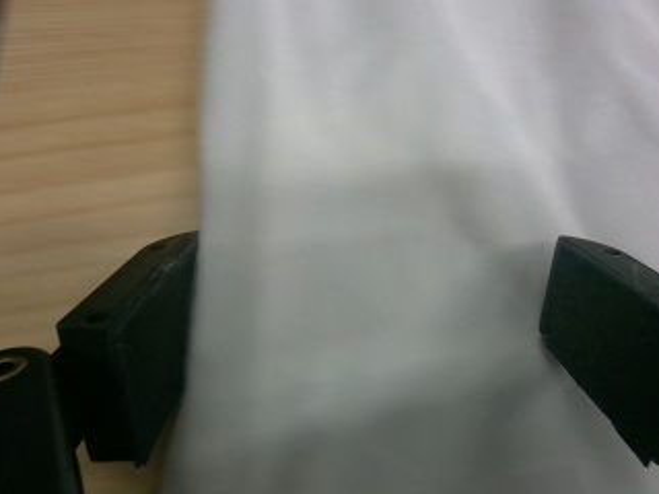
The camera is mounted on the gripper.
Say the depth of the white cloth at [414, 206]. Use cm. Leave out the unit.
11.2
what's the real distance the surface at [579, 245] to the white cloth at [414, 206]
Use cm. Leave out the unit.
3.9
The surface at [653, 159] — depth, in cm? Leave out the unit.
12.6
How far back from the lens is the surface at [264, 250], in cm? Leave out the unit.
10.0
